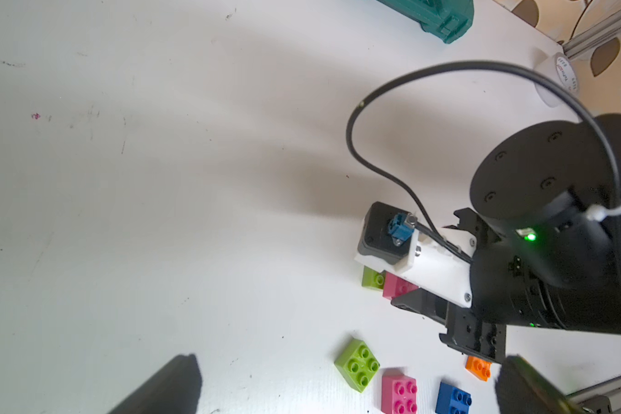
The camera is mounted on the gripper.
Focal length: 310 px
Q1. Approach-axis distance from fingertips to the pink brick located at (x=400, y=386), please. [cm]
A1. 13.4

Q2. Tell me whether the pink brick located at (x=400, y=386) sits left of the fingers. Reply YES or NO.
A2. NO

